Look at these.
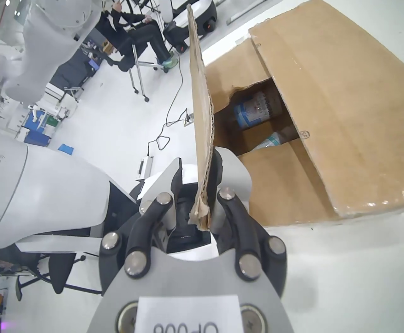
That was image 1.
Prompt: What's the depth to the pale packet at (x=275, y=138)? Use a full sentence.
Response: The camera is separated from the pale packet at (x=275, y=138) by 0.290 m.

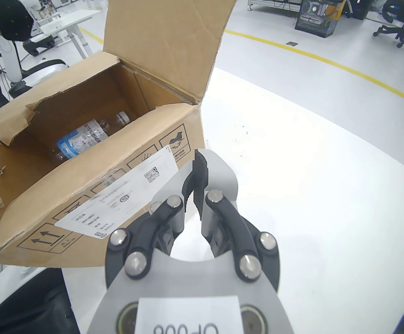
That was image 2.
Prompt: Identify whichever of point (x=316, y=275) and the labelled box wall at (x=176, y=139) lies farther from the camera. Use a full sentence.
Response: Of point (x=316, y=275) and the labelled box wall at (x=176, y=139), the one sitting further away is point (x=316, y=275).

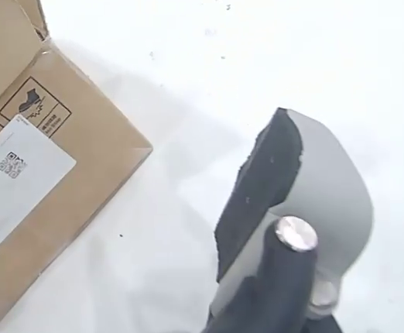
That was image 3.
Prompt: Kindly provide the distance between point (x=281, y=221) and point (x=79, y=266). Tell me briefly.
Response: Between point (x=281, y=221) and point (x=79, y=266), the distance is 0.279 m.

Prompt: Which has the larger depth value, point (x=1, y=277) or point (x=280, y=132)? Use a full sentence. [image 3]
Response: In terms of distance to the camera, between point (x=1, y=277) and point (x=280, y=132) the larger belongs to point (x=1, y=277).

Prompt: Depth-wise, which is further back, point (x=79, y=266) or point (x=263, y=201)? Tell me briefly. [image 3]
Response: For point (x=79, y=266) versus point (x=263, y=201), the deeper object is point (x=79, y=266).

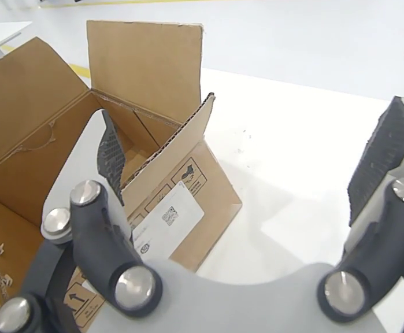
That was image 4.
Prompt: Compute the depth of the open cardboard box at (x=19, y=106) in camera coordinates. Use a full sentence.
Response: Seen from the camera, the open cardboard box at (x=19, y=106) lies at a depth of 0.478 m.

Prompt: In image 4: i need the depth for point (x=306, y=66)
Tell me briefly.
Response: The camera sees point (x=306, y=66) at a depth of 1.483 m.

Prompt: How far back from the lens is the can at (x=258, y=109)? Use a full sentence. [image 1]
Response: The picture puts the can at (x=258, y=109) at a depth of 0.301 m.

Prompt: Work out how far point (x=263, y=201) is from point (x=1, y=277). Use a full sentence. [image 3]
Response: In the real scene, point (x=263, y=201) and point (x=1, y=277) are separated by 0.288 m, point to point.

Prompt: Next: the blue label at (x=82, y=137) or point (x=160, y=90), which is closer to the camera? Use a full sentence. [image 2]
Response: Between the blue label at (x=82, y=137) and point (x=160, y=90), the one closer to the camera is point (x=160, y=90).

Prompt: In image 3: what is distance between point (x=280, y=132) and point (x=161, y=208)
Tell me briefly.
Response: Point (x=280, y=132) and point (x=161, y=208) sit about 0.230 m from each other.

